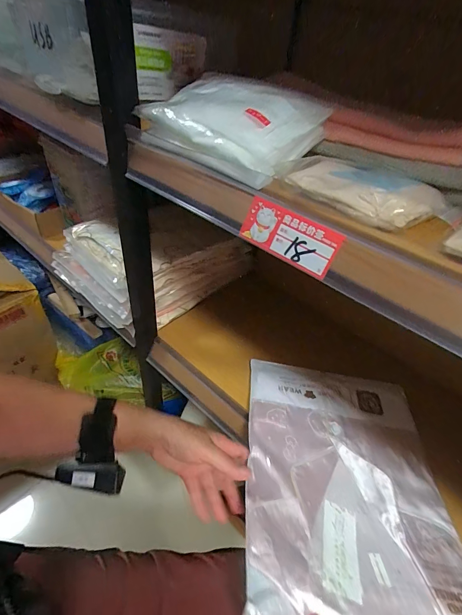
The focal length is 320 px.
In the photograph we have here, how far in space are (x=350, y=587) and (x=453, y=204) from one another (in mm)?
376

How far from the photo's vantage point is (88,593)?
361 mm

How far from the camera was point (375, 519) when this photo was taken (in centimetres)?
38.9

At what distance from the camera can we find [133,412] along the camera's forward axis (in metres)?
0.377

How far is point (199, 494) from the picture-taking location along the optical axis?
0.407m

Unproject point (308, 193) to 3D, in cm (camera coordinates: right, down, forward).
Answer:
(6.4, -9.3, 26.3)

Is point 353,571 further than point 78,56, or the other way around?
point 78,56

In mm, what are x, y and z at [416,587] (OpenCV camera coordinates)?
(191, 288, 329)

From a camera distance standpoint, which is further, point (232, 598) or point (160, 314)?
point (160, 314)

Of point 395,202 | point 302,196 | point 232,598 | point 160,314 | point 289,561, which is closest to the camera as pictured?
point 395,202

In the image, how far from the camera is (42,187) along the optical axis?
803 millimetres

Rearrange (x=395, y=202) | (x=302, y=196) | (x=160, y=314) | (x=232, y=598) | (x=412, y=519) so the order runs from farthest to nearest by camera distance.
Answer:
(x=160, y=314) > (x=412, y=519) > (x=232, y=598) > (x=302, y=196) > (x=395, y=202)

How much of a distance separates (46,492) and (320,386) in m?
0.742

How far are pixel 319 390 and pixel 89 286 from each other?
0.474 meters

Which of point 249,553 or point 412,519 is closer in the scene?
point 249,553

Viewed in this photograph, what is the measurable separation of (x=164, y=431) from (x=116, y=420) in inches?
2.25

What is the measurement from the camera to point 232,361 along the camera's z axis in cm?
60.0

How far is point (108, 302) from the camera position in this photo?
1.895ft

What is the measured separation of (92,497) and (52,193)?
2.559 ft

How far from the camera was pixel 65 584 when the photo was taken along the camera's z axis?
36.3 centimetres

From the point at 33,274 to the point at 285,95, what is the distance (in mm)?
1012

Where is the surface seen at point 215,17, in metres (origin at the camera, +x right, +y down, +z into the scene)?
(-0.018, -0.350, 0.386)

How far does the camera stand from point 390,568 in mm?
343
